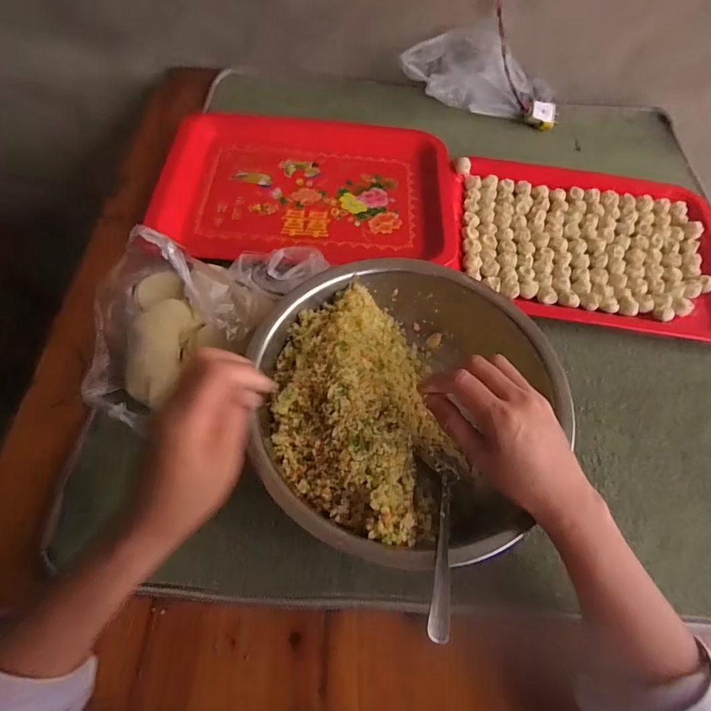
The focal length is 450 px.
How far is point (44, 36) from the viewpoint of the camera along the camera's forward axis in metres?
0.722

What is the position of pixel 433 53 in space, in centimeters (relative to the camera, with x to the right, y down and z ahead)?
(12.1, -46.7, 70.0)

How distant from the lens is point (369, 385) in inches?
15.36

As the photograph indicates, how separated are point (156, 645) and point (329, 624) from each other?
0.447ft

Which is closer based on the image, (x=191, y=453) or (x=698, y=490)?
(x=191, y=453)

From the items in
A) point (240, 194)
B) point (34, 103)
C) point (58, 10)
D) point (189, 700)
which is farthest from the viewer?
point (34, 103)

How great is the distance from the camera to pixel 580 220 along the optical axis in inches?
23.59

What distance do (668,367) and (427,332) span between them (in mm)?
276

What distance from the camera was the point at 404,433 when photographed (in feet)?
1.281

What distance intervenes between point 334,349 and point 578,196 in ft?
1.470

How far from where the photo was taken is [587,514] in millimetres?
315

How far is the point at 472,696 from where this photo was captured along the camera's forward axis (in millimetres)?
347

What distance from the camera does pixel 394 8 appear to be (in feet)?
2.196

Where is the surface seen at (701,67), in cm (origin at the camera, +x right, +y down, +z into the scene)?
(54.9, -45.7, 71.8)

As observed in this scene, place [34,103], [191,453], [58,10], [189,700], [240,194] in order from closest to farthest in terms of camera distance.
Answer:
[191,453], [189,700], [240,194], [58,10], [34,103]

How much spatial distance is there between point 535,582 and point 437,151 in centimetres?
54.9

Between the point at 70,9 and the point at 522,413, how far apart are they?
903 mm

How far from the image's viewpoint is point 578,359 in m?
0.503

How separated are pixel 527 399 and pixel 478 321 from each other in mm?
161

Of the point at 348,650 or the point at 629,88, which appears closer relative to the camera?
the point at 348,650

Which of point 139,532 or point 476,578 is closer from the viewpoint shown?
point 139,532

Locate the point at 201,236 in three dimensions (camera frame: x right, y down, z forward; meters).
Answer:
(-0.188, -0.146, 0.552)

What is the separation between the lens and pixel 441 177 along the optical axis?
2.019ft
